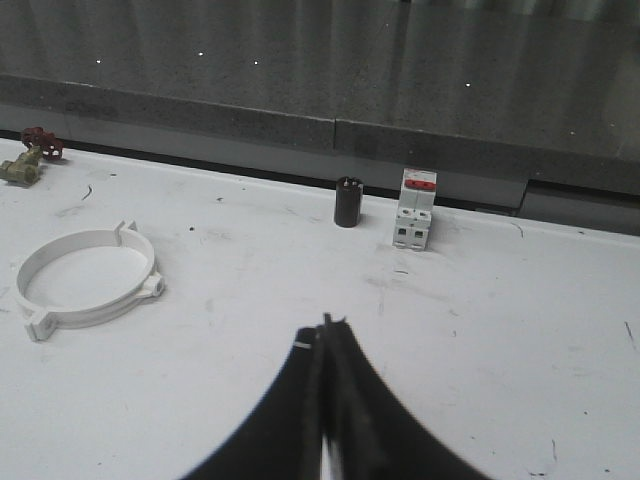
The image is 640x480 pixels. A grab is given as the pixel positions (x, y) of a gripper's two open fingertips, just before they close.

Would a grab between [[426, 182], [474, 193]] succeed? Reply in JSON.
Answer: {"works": false, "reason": "misses"}

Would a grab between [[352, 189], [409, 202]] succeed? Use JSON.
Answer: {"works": false, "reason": "finger_hits_object"}

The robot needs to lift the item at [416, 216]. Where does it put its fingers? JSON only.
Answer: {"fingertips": [[389, 198], [442, 206]]}

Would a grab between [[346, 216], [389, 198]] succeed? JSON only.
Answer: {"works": false, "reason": "blocked"}

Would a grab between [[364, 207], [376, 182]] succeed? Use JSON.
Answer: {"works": false, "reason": "finger_hits_object"}

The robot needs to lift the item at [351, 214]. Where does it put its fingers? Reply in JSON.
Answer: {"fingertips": [[326, 203], [370, 207]]}

